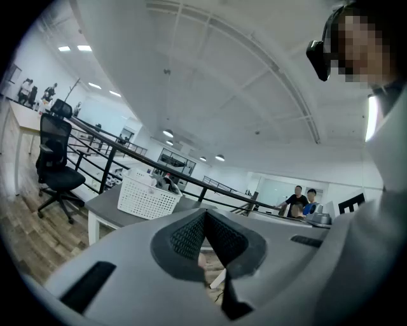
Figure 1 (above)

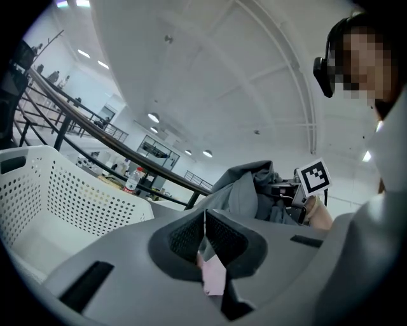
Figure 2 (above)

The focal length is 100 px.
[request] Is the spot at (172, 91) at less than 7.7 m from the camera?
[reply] Yep
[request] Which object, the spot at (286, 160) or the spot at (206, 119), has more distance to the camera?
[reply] The spot at (206, 119)
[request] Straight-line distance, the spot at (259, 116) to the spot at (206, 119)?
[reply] 2.23 m
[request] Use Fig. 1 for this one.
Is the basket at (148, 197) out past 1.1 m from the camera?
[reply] Nope
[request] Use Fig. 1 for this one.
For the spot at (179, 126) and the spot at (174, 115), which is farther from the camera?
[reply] The spot at (179, 126)
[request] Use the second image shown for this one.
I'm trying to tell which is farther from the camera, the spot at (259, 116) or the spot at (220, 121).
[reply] The spot at (220, 121)
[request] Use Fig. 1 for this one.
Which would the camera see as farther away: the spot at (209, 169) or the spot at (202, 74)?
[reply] The spot at (209, 169)
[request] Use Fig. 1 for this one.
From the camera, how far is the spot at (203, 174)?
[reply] 7.35 m
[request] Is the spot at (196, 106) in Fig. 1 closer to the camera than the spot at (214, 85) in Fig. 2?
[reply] Nope
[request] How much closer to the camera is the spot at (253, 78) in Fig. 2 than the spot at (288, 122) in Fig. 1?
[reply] 0.68 m
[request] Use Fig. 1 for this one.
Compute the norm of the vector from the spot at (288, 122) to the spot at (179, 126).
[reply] 5.31 m
